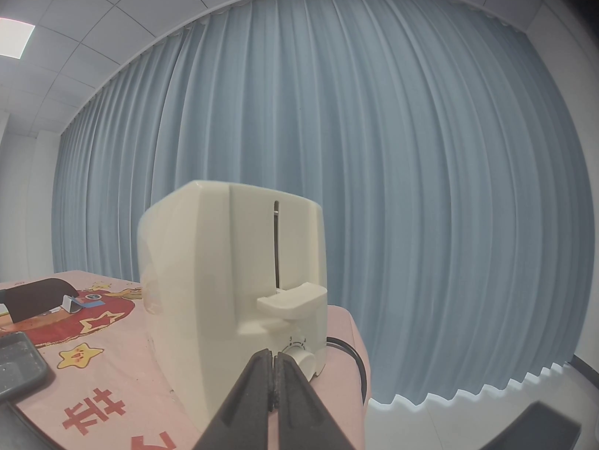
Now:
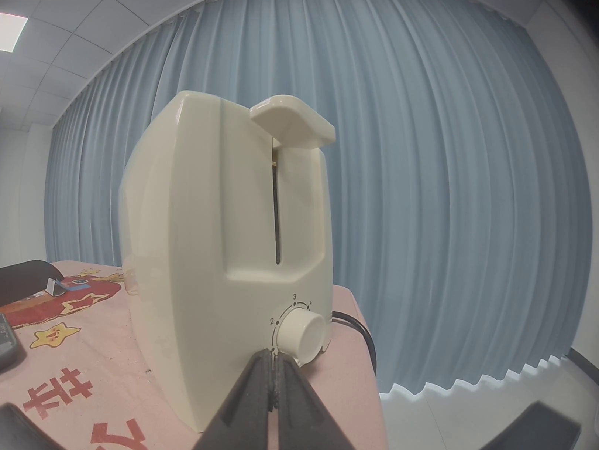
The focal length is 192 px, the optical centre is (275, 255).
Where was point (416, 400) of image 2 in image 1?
[418, 410]
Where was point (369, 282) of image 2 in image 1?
[372, 296]
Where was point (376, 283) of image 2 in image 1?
[378, 296]
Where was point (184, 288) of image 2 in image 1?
[212, 342]
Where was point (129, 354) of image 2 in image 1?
[153, 375]
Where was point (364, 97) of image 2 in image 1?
[367, 113]
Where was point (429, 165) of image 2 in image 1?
[431, 179]
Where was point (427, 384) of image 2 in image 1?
[429, 395]
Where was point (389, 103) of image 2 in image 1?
[392, 118]
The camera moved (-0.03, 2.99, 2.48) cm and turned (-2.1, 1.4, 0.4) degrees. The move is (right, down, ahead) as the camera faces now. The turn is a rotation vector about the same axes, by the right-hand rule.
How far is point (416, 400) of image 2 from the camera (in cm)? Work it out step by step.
Same point in image 1: (418, 410)
Lens distortion: too large to triangulate
Depth ≈ 72.2 cm
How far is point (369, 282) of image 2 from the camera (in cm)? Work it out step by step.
Same point in image 1: (372, 296)
Lens distortion: too large to triangulate
Depth ≈ 79.1 cm
